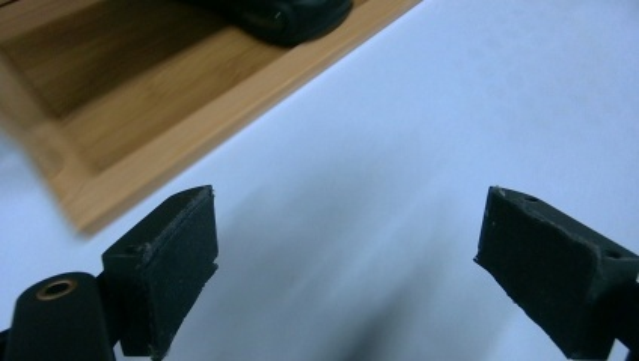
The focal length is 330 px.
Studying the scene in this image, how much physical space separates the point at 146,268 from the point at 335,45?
179mm

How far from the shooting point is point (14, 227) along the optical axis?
15.1 cm

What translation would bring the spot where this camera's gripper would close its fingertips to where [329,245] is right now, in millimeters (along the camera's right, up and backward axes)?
(-5, -22, -33)

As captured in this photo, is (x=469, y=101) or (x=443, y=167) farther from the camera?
(x=469, y=101)

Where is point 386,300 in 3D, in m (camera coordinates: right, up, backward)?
(0.028, -0.049, -0.135)

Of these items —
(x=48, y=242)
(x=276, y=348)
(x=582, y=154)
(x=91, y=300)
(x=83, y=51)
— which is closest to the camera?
(x=91, y=300)

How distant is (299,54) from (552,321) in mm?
179

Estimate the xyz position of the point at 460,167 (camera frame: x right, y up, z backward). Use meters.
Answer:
(0.072, 0.007, -0.168)

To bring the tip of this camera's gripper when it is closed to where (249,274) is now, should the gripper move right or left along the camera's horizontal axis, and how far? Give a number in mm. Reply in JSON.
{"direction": "left", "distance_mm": 40}

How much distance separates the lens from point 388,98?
192 mm

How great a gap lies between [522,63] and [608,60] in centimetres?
5.6

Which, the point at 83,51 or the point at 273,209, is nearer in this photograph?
the point at 273,209

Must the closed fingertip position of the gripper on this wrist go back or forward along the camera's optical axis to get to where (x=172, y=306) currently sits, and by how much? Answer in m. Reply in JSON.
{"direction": "back", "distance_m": 0.041}

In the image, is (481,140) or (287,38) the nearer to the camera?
(481,140)

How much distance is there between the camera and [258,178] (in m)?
0.164

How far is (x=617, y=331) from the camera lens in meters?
0.064

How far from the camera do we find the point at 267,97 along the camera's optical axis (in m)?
0.182

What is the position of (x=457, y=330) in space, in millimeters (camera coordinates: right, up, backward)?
(55, -59, -129)

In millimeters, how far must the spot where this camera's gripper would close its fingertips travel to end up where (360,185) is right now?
50

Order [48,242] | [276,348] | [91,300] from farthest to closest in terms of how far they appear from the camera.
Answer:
[48,242], [276,348], [91,300]

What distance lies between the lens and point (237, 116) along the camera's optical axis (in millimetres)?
175

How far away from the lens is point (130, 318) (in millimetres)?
66

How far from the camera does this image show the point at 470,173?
16.6 cm

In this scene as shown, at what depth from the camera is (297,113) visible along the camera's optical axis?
7.31 inches

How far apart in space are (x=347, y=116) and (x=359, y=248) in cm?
7.7

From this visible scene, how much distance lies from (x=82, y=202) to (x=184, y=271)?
0.104m
